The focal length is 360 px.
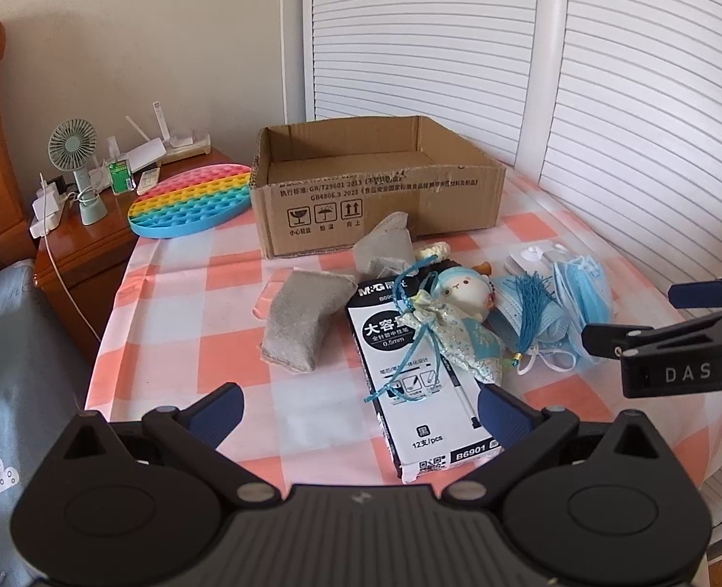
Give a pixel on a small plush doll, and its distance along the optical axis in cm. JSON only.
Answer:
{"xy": [464, 293], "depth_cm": 24.7}

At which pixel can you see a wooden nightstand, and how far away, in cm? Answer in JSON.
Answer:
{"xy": [76, 248], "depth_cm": 48.6}

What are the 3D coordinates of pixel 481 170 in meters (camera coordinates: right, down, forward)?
(0.120, -0.122, 0.330)

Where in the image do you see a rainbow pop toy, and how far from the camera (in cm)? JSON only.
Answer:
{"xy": [192, 199], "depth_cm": 43.4}

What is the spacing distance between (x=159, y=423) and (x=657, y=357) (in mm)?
178

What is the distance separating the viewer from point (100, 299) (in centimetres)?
53.9

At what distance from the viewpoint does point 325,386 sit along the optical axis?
23.9cm

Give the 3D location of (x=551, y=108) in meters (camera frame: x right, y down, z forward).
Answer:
(0.292, -0.286, 0.444)

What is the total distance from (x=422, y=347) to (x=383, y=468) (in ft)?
0.27

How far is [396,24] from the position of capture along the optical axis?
0.62 m

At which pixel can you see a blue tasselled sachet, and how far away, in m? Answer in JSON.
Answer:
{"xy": [462, 337], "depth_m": 0.211}

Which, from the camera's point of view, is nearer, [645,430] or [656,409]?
[645,430]

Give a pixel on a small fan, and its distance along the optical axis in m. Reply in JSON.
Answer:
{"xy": [79, 170], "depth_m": 0.497}

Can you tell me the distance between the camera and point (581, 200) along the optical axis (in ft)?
1.56

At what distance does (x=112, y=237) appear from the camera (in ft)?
1.68

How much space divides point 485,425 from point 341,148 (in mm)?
492

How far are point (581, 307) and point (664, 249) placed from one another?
323 millimetres

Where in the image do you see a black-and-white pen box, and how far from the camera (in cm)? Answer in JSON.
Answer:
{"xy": [419, 388], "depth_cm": 21.0}

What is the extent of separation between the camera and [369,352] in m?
0.23

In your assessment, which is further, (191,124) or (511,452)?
(191,124)

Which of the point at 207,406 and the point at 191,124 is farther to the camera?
the point at 191,124

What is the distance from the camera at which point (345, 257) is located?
13.72 inches

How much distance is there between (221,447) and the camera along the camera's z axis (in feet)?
0.65
